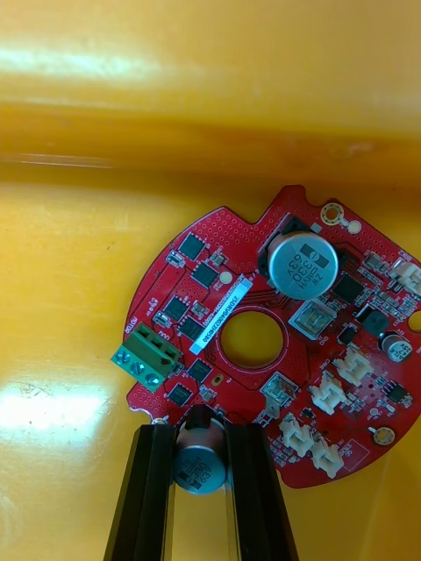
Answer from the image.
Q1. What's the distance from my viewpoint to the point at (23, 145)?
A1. Seen from the camera, the point at (23, 145) lies at a depth of 9.4 centimeters.

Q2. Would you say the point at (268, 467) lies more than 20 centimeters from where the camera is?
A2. Nope

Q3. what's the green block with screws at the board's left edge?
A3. a screw terminal block

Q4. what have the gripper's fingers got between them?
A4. a silver cylindrical capacitor

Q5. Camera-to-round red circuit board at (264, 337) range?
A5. The camera's distance to the round red circuit board at (264, 337) comes out to 10.8 centimeters.

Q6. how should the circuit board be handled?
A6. gently, by its edges

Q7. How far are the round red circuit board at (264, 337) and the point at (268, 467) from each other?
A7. Going straight from the round red circuit board at (264, 337) to the point at (268, 467) covers 3.6 centimeters.

